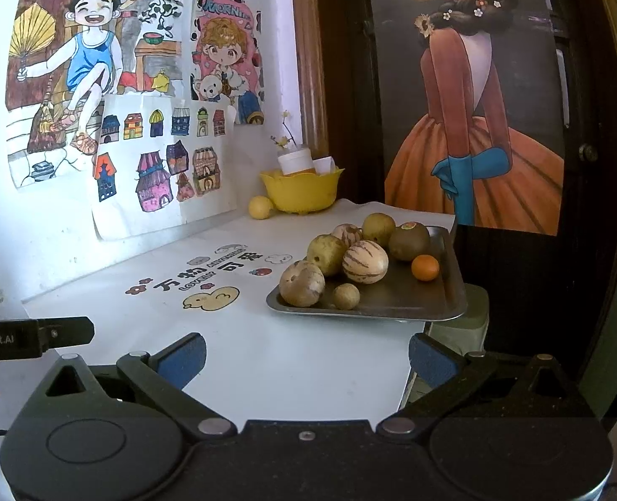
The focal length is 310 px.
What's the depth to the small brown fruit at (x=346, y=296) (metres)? Estimated at 0.303 metres.
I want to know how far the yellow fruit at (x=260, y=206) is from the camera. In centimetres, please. 72.2 centimetres, roughly.
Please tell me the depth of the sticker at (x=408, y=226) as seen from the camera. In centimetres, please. It's roughly 40.8 centimetres from the lens.
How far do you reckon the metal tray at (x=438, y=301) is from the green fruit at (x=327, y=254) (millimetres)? Estimated: 141 millimetres.
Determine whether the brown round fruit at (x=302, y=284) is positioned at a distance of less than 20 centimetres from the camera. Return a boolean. False
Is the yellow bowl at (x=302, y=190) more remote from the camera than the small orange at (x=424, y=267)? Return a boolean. True
